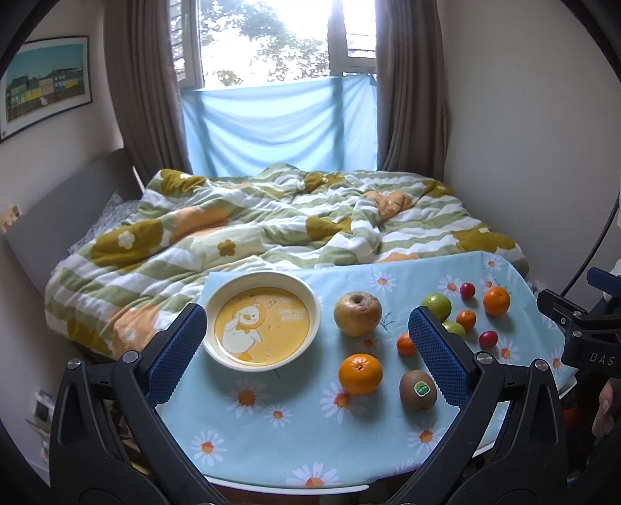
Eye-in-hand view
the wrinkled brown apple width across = 2.8 inches
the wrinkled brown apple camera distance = 12.6 inches
